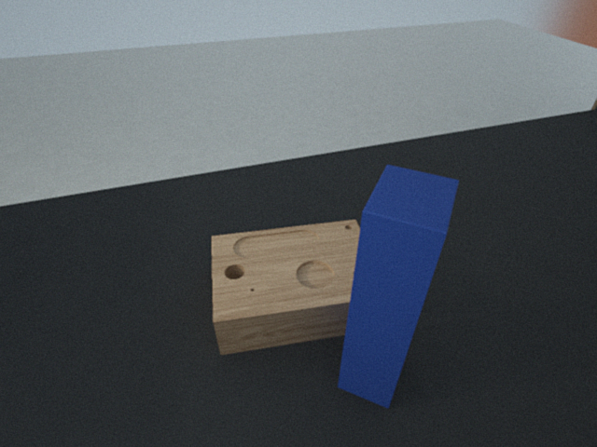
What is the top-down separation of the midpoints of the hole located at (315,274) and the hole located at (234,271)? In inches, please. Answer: 3.5
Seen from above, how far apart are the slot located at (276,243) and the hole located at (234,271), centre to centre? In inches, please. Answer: 2.6
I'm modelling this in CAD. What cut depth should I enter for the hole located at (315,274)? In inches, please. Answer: 0.2
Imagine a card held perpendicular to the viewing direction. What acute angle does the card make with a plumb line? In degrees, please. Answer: 39
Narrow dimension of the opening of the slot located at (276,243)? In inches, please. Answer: 1.5
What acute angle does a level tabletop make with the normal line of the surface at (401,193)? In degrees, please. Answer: 90
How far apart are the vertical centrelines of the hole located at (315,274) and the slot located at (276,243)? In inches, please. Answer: 2.7
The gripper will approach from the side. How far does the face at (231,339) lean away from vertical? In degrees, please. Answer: 0
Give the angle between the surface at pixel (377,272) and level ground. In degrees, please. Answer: 90
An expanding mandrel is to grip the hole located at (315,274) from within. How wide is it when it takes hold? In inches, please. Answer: 1.7
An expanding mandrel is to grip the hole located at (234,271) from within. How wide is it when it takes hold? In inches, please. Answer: 0.9
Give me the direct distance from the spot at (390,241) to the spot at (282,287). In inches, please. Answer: 7.4
